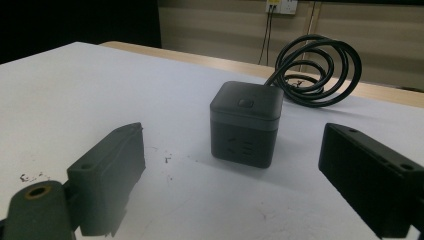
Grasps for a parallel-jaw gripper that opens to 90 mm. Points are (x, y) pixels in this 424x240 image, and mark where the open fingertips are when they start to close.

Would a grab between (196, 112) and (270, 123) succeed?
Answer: No

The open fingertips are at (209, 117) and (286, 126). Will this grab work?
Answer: Yes

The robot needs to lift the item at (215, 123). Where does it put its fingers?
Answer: [[206, 117], [289, 131]]

